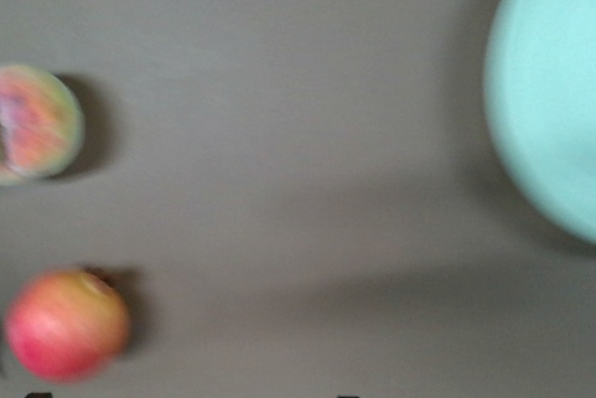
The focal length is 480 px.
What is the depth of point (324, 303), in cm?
34.7
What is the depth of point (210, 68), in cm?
32.6
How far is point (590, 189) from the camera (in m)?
0.289
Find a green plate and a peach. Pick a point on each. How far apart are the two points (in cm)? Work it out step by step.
Green plate: at (554, 75), depth ≈ 28.2 cm
Peach: at (14, 124), depth ≈ 29.2 cm
Offset across the image ≈ 32.6 cm
Depth offset = 29.2 − 28.2 = 1.0 cm
Total distance = √(offset across the image² + depth offset²) = √(32.6² + 1.0²) = 32.6 cm
